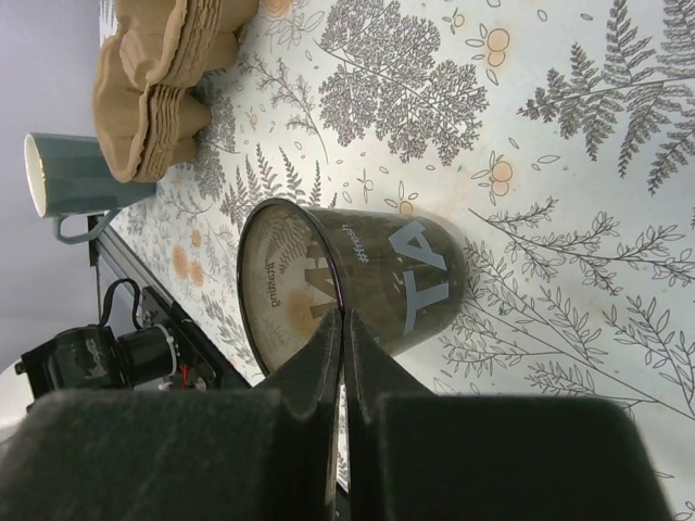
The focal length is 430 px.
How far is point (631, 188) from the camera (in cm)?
16.9
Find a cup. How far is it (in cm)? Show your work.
Position in the image: (310, 261)
Endpoints: (237, 291), (462, 258)
Apparent size = sqrt((462 - 237)^2 + (291 - 258)^2) = 227 px
Real size: about 11.5 cm
Depth = focal length * real size / apparent size = 430 * 11.5 / 227 = 21.8 cm
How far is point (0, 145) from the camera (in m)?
0.56
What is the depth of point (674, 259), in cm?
16.3
